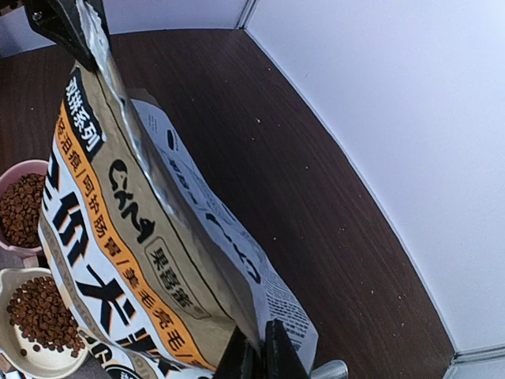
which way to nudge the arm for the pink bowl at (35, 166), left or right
left
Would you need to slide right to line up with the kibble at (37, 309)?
no
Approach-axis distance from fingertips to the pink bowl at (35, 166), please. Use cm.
19.5 centimetres
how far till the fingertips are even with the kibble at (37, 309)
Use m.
0.073 metres
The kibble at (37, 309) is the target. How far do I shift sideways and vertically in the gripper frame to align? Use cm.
left: 25.0 centimetres, down: 12.4 centimetres
